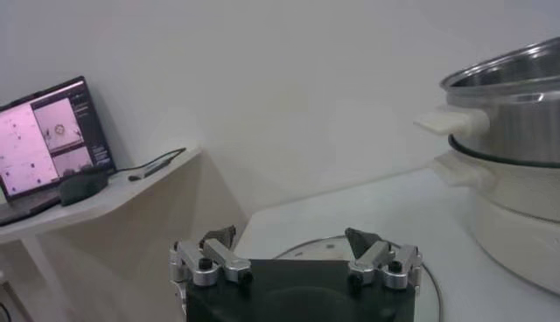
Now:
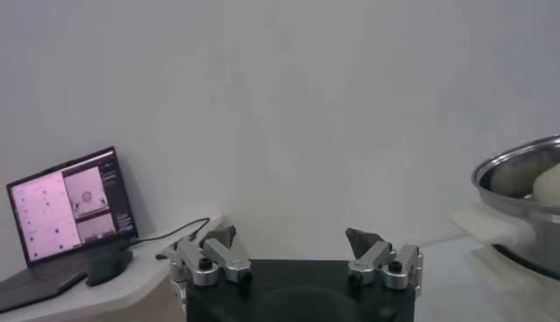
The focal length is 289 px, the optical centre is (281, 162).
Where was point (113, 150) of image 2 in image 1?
[83, 80]
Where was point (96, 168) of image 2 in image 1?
[67, 99]
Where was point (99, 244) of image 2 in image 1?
[76, 176]
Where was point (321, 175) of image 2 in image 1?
[299, 104]
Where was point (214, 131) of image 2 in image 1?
[188, 58]
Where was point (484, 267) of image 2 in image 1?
[443, 168]
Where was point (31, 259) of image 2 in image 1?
[10, 194]
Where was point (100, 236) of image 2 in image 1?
[77, 170]
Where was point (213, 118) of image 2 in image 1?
[187, 44]
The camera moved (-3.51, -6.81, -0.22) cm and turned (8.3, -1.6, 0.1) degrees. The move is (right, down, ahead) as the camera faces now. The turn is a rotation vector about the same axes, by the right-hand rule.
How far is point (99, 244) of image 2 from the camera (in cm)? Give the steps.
Match in image 1: (76, 176)
Lens distortion: small
Without the rotation = (76, 176) rotated by (-8.3, 1.6, -0.1) degrees = (85, 218)
Disparity in y = 218 - 244 = -26 px
Pixels from centre = 218 - 162 = 56 px
Depth = (focal length * move down - pixels from centre * move ahead) / disparity = (289 * (-6.81) - 56 * (-0.22)) / (-26) = (-1968.09 - (-12.32)) / (-26) = -1955.77 / (-26) = 75.2 cm
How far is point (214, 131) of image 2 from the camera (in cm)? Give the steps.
Match in image 1: (188, 58)
Lens distortion: small
Without the rotation = (188, 58) rotated by (-8.3, 1.6, -0.1) degrees = (200, 104)
Disparity in y = 104 - 131 = -27 px
Pixels from centre = 104 - 162 = -58 px
Depth = (focal length * move down - pixels from centre * move ahead) / disparity = (289 * (-6.81) - (-58) * (-0.22)) / (-27) = (-1968.09 - 12.76) / (-27) = -1980.85 / (-27) = 73.4 cm
